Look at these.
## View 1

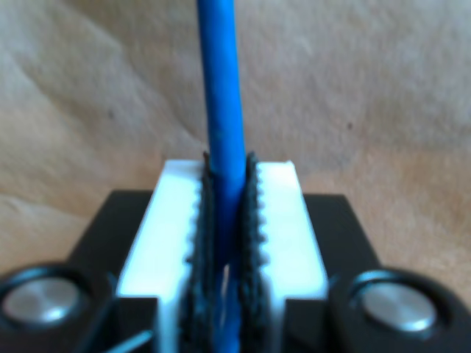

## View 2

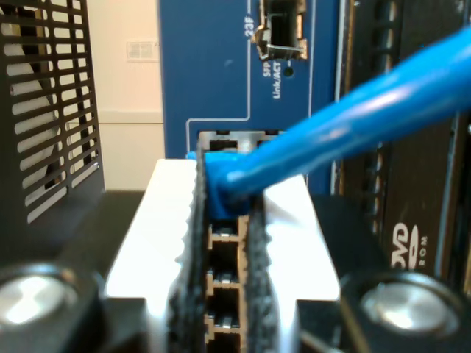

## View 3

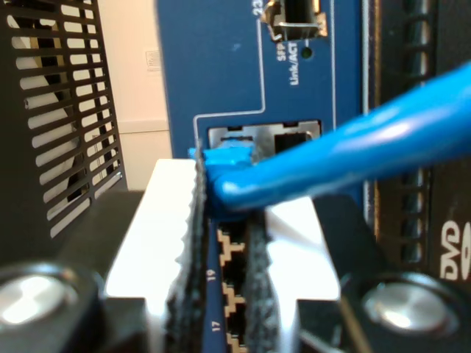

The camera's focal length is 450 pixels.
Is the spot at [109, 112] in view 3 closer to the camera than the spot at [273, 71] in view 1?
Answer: no
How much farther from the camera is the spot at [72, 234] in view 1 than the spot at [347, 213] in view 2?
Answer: 0.034 metres
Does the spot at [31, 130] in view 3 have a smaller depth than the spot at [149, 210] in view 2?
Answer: no
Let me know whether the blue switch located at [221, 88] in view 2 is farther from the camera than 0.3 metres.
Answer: no
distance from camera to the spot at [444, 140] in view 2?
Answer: 0.109 metres
